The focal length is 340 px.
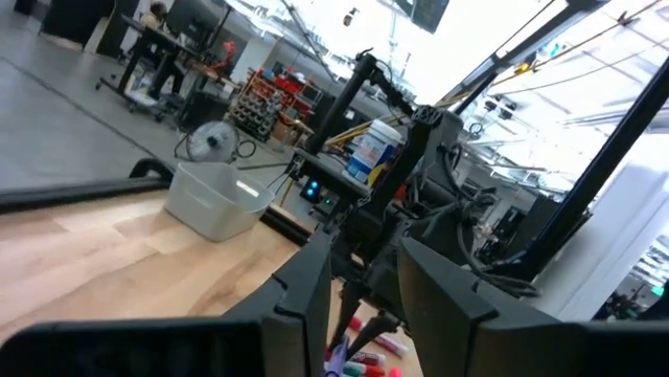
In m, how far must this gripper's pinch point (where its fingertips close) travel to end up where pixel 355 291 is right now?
0.35

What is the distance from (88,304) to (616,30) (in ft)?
15.34

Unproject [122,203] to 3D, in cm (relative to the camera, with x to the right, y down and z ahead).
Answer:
(-36.5, 2.0, 57.0)

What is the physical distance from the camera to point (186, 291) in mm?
462

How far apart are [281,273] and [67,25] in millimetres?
6003

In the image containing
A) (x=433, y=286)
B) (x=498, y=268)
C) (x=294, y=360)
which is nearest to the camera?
(x=294, y=360)

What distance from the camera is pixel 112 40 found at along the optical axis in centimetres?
466.8

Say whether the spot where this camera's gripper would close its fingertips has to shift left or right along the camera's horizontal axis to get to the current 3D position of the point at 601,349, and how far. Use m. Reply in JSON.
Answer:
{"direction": "right", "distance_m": 0.019}

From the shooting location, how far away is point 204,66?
14.288 feet

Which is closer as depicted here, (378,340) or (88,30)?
(378,340)

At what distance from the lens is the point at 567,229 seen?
2.248 ft

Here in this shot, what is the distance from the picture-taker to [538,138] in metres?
4.73

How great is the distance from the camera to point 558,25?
315.1 centimetres

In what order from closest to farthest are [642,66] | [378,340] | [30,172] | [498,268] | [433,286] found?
[433,286]
[378,340]
[498,268]
[30,172]
[642,66]

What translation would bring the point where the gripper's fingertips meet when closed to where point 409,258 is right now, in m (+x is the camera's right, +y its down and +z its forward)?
(0.009, -0.001, -0.017)

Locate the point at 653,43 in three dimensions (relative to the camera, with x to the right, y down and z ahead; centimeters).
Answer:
(312.6, -146.2, 331.8)

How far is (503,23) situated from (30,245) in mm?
4630

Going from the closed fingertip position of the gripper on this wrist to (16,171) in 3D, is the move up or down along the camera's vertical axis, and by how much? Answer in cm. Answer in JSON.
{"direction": "up", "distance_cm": 13.4}

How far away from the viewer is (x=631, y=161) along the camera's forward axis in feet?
11.40

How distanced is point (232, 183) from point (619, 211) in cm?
418.1

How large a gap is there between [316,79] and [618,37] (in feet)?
11.71

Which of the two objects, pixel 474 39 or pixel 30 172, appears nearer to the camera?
pixel 30 172

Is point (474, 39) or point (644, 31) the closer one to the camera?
point (644, 31)

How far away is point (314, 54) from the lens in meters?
5.01

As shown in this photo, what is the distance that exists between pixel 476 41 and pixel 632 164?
224.6cm

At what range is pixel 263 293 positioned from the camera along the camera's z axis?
0.07 meters

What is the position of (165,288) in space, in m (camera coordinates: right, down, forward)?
(-0.228, 0.128, 0.446)
